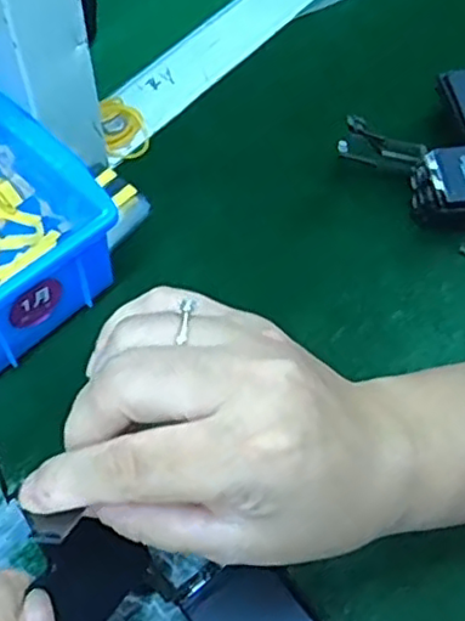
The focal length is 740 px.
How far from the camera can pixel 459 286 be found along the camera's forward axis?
392 mm

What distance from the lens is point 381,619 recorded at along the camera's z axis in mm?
304

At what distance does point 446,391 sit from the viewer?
26.8 centimetres

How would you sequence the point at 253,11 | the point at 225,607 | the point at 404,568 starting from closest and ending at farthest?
the point at 225,607 < the point at 404,568 < the point at 253,11

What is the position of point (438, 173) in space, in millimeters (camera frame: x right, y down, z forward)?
(108, -72, 388)

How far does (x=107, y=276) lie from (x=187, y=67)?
7.12 inches

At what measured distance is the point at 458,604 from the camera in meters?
0.311

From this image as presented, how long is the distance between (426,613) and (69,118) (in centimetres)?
29.3

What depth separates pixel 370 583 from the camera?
1.024ft

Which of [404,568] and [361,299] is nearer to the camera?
[404,568]

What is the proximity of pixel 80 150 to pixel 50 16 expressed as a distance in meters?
0.087

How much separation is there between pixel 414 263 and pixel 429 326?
0.039 m

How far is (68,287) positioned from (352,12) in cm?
30.5

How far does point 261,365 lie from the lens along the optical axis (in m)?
0.212

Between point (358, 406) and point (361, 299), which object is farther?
point (361, 299)

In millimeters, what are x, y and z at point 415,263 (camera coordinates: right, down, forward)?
(100, -26, 401)

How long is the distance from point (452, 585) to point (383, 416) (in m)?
0.112

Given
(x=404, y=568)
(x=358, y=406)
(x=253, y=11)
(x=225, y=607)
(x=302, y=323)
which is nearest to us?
(x=358, y=406)

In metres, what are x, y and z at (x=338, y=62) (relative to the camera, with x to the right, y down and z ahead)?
(0.072, -0.167, 0.499)

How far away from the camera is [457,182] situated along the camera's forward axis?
0.383 metres

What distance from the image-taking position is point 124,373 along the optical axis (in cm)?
20.7

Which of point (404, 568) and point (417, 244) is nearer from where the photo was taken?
point (404, 568)

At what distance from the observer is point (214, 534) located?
0.224 metres
